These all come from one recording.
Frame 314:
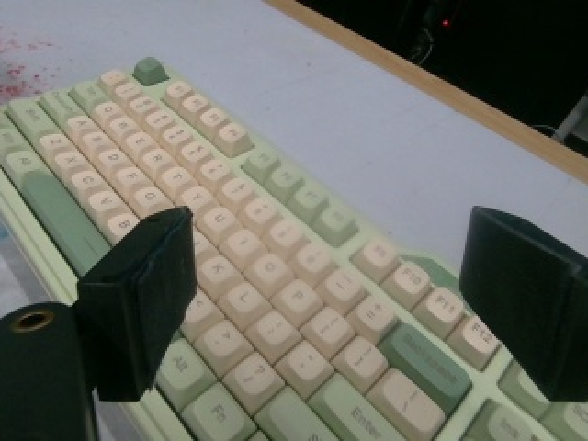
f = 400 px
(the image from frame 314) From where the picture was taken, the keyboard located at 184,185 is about 21.3 centimeters away.
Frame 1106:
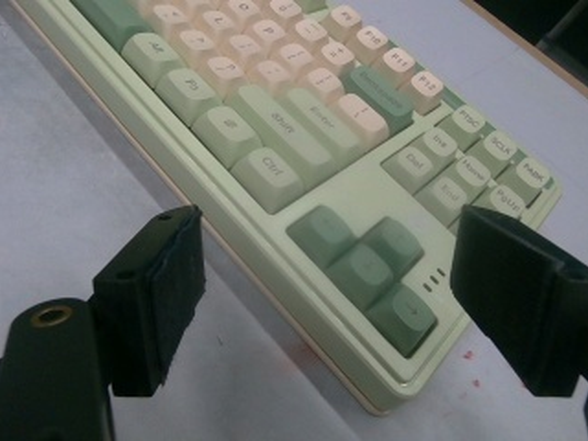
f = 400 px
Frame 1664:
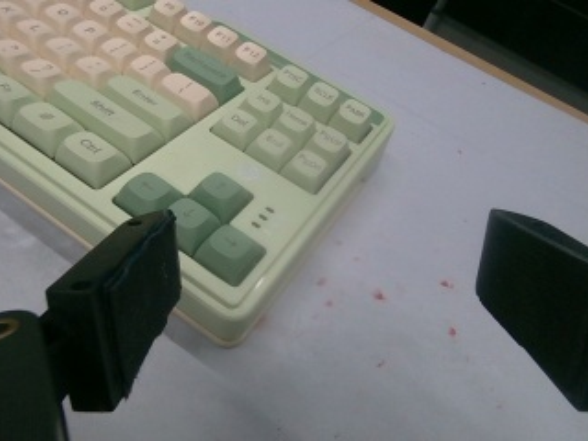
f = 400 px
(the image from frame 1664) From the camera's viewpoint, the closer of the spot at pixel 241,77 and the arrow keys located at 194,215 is the arrow keys located at 194,215.
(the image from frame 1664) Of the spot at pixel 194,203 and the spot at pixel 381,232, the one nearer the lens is the spot at pixel 194,203.
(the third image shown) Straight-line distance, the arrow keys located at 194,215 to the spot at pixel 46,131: 6.7 centimeters.
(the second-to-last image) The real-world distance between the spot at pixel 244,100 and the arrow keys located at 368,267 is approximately 8.1 centimeters.
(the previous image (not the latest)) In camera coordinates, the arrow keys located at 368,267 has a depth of 13.1 centimeters.
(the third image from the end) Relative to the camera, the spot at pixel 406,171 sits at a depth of 31.2 centimeters.
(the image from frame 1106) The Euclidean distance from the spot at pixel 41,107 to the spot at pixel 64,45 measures 2.9 centimeters.
